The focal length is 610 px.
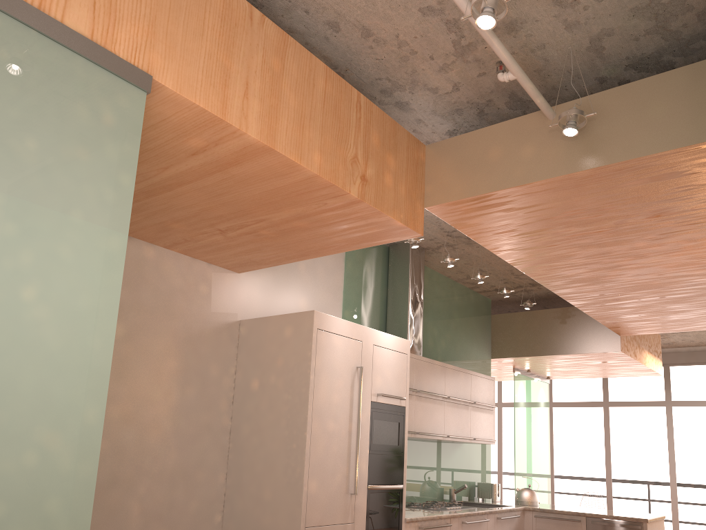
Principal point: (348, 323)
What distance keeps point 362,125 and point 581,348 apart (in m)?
4.91

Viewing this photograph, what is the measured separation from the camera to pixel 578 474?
1104 centimetres

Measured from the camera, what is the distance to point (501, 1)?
2749 mm

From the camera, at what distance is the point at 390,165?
3.32m

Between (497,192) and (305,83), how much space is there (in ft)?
3.94

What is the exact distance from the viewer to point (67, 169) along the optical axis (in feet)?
6.09

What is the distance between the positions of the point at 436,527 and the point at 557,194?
288cm

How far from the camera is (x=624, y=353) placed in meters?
6.92

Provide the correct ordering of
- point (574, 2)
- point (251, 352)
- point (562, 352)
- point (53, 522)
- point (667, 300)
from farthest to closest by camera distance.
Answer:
point (562, 352) > point (667, 300) > point (251, 352) > point (574, 2) > point (53, 522)

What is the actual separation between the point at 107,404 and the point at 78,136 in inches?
81.6

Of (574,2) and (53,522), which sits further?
(574,2)

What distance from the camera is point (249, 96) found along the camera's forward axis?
2.51 m

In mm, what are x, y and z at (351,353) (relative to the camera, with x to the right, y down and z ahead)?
(19, 208, 4300)

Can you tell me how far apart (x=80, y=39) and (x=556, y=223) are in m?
2.78

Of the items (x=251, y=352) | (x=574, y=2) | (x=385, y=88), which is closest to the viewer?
(x=574, y=2)

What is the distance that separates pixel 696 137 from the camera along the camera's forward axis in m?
2.72

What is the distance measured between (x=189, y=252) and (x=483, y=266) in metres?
3.56

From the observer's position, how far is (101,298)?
191cm

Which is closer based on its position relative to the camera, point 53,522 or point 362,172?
point 53,522

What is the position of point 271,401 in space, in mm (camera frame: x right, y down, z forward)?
(-522, 520, 4106)

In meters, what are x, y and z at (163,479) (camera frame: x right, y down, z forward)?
(-1.17, 0.98, 3.83)

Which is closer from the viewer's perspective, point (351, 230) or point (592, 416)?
point (351, 230)

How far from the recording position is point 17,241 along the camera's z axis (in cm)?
172
